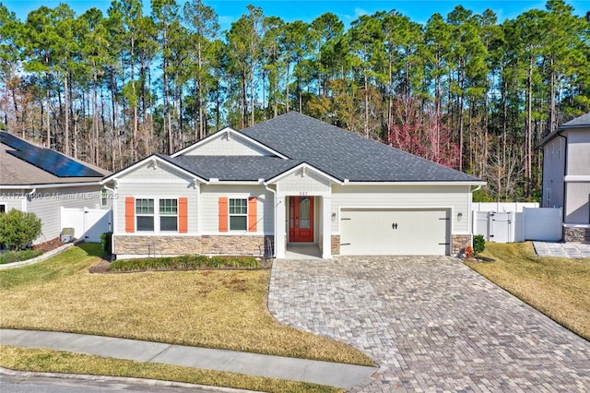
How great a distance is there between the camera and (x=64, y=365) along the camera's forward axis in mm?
7090

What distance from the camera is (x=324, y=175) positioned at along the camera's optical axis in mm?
14961

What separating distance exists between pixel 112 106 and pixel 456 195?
37677mm

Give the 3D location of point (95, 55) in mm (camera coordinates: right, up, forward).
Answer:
(-18381, 12947, 34688)

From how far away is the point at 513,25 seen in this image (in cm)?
3538

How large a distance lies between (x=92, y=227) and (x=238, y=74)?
83.2 feet

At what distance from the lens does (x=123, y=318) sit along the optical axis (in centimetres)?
928

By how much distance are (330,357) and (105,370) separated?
4.18 metres

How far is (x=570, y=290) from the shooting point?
11.7 meters

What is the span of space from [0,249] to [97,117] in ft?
91.8

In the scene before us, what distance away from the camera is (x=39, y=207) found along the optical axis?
17.3m

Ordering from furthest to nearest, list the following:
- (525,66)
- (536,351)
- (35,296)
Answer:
(525,66) → (35,296) → (536,351)

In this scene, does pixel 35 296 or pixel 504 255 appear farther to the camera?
pixel 504 255

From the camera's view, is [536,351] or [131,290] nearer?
[536,351]

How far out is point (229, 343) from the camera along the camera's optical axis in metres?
7.91

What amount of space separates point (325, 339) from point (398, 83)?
122ft

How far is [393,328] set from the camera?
28.7ft

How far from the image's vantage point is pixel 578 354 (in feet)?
24.5

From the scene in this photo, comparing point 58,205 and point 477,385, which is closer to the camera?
point 477,385

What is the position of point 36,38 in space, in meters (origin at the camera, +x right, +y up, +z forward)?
(-22.14, 13.54, 32.25)

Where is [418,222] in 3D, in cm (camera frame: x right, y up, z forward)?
(521, -110, 1581)

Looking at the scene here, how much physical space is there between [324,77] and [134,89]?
19393 millimetres

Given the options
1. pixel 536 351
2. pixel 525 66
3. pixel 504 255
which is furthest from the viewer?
pixel 525 66
